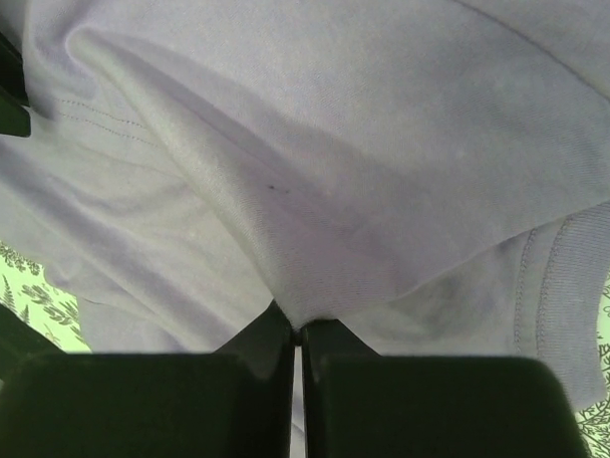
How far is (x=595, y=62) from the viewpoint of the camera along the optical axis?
0.107 meters

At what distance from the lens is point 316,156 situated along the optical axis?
0.149 m

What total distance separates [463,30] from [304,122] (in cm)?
5.9

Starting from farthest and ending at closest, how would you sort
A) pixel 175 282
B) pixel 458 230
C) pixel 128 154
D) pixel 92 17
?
pixel 175 282 → pixel 128 154 → pixel 92 17 → pixel 458 230

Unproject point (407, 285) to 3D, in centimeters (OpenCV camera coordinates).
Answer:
(3.9, 2.2, 15.0)

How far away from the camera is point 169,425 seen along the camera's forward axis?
1.18 inches

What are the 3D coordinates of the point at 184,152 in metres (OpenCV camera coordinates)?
(-0.045, -0.028, 0.146)

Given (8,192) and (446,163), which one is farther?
(8,192)

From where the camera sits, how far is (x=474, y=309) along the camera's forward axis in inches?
6.03

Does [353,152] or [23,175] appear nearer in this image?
[353,152]

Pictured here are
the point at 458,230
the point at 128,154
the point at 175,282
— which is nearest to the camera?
the point at 458,230

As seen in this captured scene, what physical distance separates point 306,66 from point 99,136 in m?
0.111

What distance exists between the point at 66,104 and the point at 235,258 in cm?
10.9

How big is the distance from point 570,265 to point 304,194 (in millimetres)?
96

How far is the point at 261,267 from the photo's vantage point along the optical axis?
0.132 m

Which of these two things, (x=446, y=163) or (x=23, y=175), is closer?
(x=446, y=163)

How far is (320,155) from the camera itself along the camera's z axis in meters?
0.148

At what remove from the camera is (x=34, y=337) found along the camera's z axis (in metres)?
0.317

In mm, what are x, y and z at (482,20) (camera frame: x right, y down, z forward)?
(50, -59, 112)

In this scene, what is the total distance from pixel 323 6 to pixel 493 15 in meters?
0.052

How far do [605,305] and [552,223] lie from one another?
35 millimetres

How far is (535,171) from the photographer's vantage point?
0.121 metres

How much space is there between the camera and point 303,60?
0.138 metres
